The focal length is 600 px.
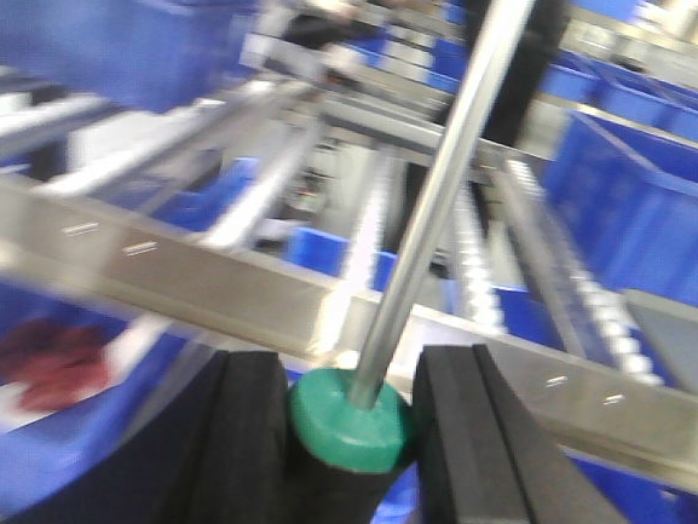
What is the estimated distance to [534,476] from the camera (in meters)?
0.083

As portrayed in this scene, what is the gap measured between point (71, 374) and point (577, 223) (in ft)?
3.122

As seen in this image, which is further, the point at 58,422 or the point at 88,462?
the point at 58,422

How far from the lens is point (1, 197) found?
53.1cm

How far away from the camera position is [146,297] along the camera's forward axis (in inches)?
21.92

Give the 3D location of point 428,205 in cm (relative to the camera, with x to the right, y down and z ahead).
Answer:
(1.5, -1.1, 11.2)

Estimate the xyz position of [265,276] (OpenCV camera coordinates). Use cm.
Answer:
(-7.5, 1.3, 53.7)

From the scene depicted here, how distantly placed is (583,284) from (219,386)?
74.4 centimetres

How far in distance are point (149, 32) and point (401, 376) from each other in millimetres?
655

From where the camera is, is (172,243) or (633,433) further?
(633,433)

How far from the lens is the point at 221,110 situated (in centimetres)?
105.0

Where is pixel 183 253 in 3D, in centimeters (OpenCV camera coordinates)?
(-14.8, -0.8, 53.6)

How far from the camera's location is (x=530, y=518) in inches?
2.94

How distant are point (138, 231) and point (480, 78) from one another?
0.473 metres

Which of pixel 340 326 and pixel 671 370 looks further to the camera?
pixel 671 370

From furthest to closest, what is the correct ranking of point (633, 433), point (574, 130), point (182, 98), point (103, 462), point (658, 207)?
point (574, 130)
point (182, 98)
point (658, 207)
point (633, 433)
point (103, 462)

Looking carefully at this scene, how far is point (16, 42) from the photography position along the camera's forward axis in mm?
899

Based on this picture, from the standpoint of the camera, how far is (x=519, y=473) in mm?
83

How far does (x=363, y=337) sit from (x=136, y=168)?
0.396m

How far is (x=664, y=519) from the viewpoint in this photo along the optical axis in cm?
104.2

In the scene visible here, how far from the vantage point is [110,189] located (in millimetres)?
659

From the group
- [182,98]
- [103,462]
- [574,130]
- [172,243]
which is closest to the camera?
[103,462]

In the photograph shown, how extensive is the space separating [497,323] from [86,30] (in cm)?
72.9
